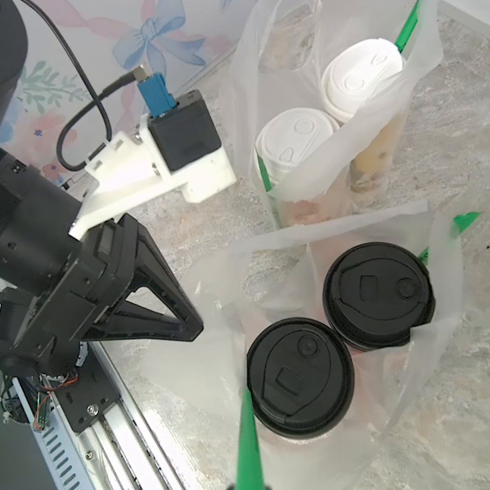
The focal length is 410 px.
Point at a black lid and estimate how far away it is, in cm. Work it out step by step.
Pixel: (300, 372)
Edge pixels: (247, 377), (353, 377)
Apparent size = 353 - 247 = 106 px
True size ≈ 8.4 cm
Depth = focal length × true size / apparent size = 410 × 8.4 / 106 = 32.5 cm
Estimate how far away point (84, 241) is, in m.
0.20
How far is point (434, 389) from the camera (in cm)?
45.5
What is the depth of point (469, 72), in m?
0.60
